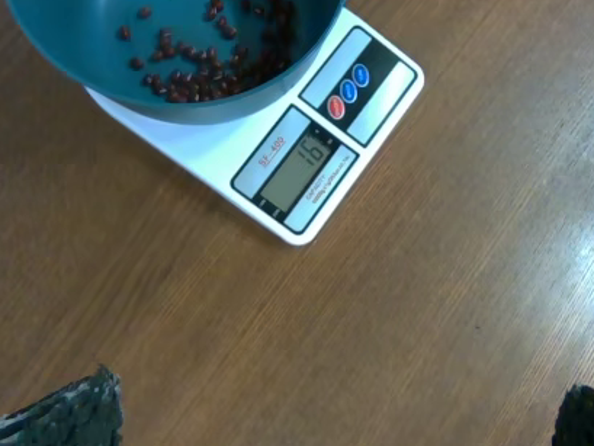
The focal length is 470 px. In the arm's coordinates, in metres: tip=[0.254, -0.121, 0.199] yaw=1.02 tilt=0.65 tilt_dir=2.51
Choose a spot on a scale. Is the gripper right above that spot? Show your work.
Scale: pixel (282, 159)
Spot straight below the gripper: (322, 355)
Error right in the picture ≈ -0.029 m
Error up in the picture ≈ 0.122 m
Picture right, in the arm's axes = (cos(yaw), sin(yaw)) = (cos(1.02), sin(1.02)) = (0.523, 0.852)
Picture up, in the arm's axes = (-sin(yaw), cos(yaw)) = (-0.852, 0.523)
Move = error right × picture right + error up × picture up = -0.029 × (0.523, 0.852) + 0.122 × (-0.852, 0.523) = (-0.119, 0.039) m
Goal = tip + move = (0.254, -0.121) + (-0.119, 0.039) = (0.135, -0.082) m
Distance to move = √((-0.119)² + 0.039²) = 0.125 m
Lined up (within 0.02 m)? 0.125 ≥ 0.02, so no
